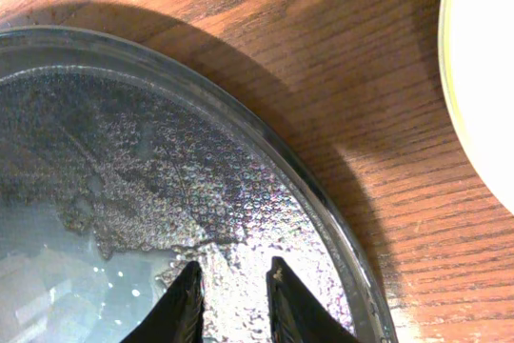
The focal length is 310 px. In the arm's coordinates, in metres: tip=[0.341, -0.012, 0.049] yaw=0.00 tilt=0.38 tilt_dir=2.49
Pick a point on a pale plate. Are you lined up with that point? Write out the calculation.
Pale plate: pixel (497, 95)
Spot straight below the gripper: (262, 222)
Gap right in the picture ≈ 0.079 m
Gap up in the picture ≈ 0.057 m
Picture right, in the arm's axes = (cos(yaw), sin(yaw)) = (cos(0.00), sin(0.00)) = (1.000, 0.000)
Picture up, in the arm's axes = (-sin(yaw), cos(yaw)) = (0.000, 1.000)
Move = gap right × picture right + gap up × picture up = 0.079 × (1.000, 0.000) + 0.057 × (0.000, 1.000) = (0.079, 0.057) m
New position = tip + move = (0.341, -0.012) + (0.079, 0.057) = (0.420, 0.045) m
Distance to move = √(0.079² + 0.057²) = 0.097 m
Lined up (within 0.02 m)? 0.097 ≥ 0.02, so no
